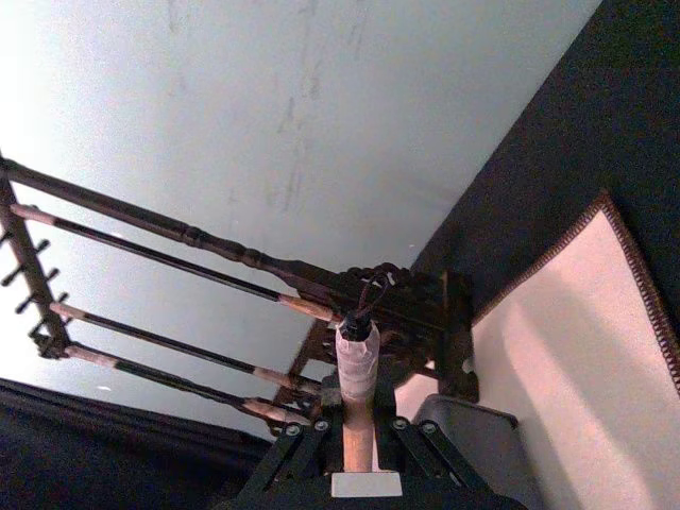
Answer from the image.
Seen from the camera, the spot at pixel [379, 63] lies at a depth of 0.329 metres.
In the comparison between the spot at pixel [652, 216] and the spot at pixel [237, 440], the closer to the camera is the spot at pixel [652, 216].
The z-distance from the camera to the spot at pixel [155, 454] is 1.011 metres.
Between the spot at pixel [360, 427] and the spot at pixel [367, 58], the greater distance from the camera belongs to the spot at pixel [367, 58].
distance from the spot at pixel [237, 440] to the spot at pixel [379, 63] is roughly 1.002 metres
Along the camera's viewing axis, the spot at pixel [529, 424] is 0.208 metres out.
